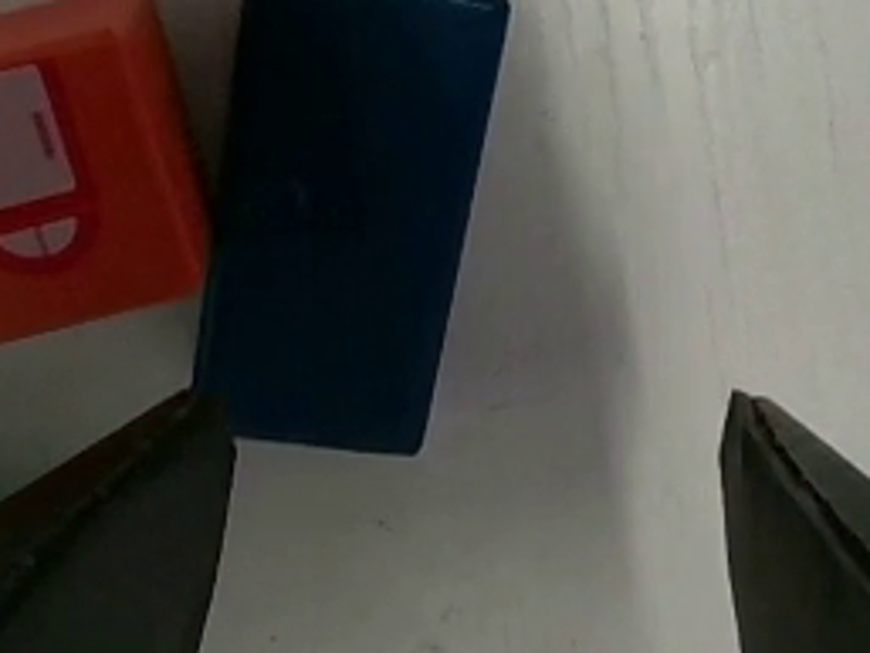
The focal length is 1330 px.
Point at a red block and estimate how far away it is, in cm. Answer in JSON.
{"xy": [22, 167], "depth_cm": 13.2}
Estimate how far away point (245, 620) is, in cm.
19.2
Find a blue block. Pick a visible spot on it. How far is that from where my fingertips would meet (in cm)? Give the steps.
Where the fingertips would meet: pixel (472, 425), depth ≈ 14.9 cm
Blue block: pixel (343, 197), depth ≈ 15.5 cm
Forward = object depth − fingertip depth = 15.5 − 14.9 = 0.6 cm
Right of the fingertips ≈ -1.5 cm
Down from the fingertips ≈ -2.6 cm
Total distance = √(forward² + right² + down²) = √(0.6² + (-1.5)² + (-2.6)²) = 3.1 cm
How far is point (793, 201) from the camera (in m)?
0.180
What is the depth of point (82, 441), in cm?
17.7
